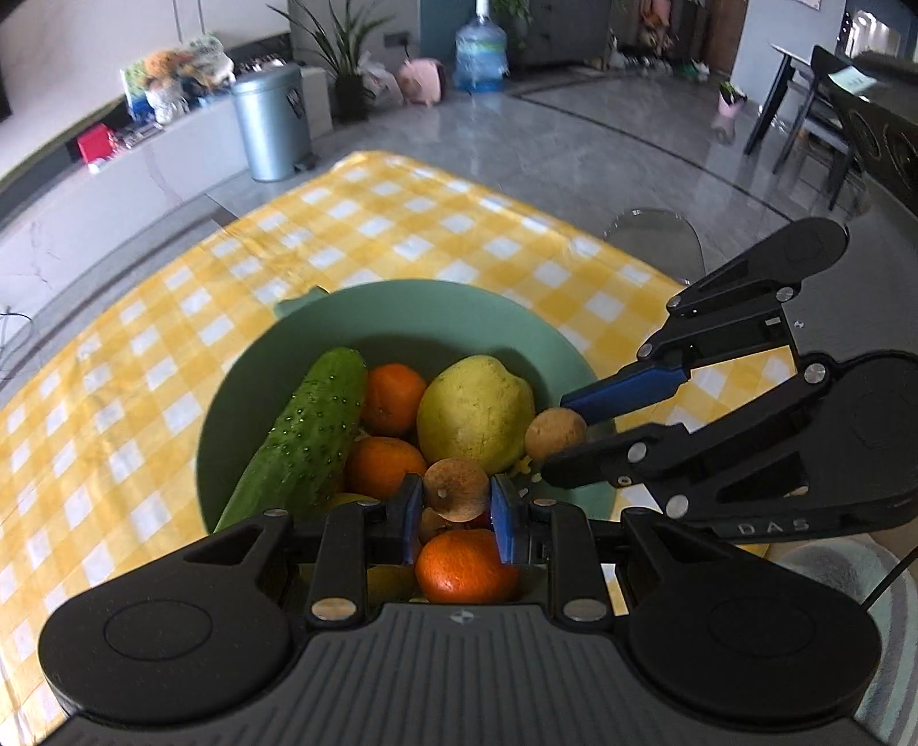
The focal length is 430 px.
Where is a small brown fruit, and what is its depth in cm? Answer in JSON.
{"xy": [559, 428], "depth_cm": 16.8}
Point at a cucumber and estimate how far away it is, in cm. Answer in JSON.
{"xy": [294, 472], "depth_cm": 15.8}
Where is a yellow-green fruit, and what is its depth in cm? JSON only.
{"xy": [476, 412], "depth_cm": 21.5}
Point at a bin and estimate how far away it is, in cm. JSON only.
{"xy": [265, 97], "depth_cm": 105.3}
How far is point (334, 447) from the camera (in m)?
0.181
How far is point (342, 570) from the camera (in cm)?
7.3
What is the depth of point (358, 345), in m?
0.258
